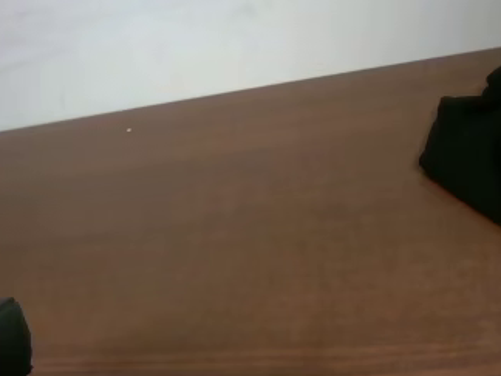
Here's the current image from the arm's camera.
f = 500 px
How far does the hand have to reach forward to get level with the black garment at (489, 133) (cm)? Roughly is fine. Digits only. 27
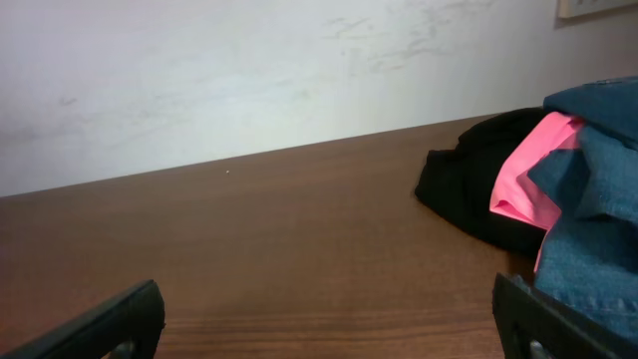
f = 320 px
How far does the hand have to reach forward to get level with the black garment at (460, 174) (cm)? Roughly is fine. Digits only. 27
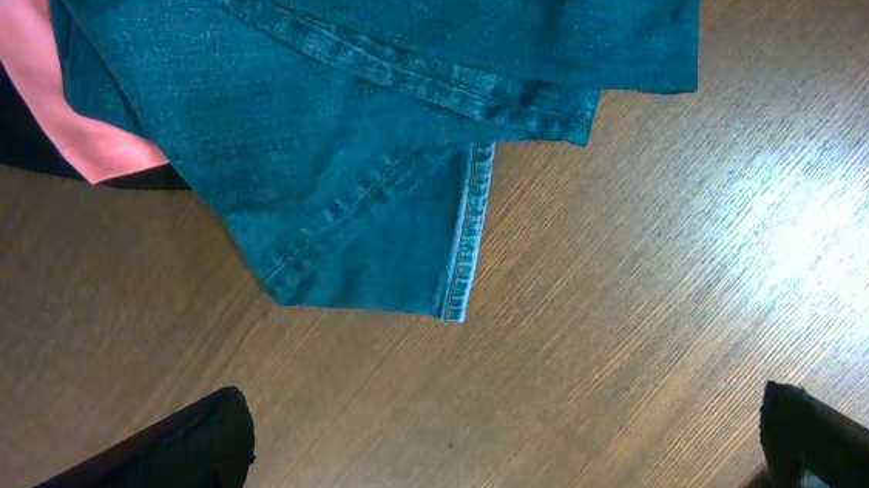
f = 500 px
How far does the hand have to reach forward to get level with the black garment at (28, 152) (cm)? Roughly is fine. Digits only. 16
